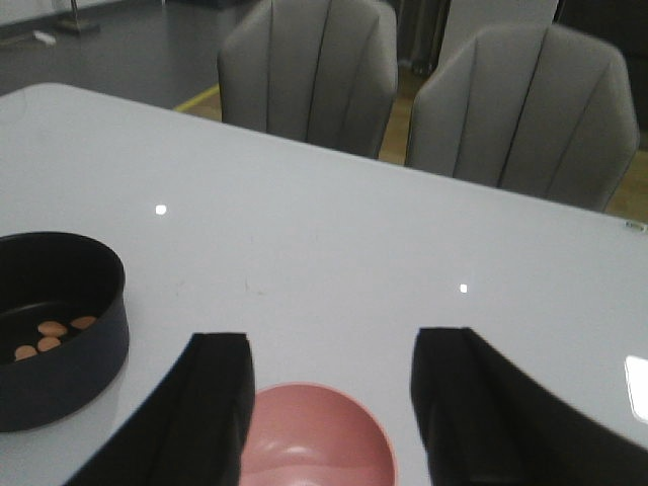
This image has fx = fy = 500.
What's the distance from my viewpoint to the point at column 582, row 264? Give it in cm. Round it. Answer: 67
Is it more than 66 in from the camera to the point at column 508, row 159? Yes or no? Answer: no
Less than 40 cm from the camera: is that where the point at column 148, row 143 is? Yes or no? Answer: no
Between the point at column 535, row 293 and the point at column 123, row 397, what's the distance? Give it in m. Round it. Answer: 0.48
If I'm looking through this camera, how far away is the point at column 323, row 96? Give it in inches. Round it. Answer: 53
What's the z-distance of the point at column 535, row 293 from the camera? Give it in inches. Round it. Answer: 24
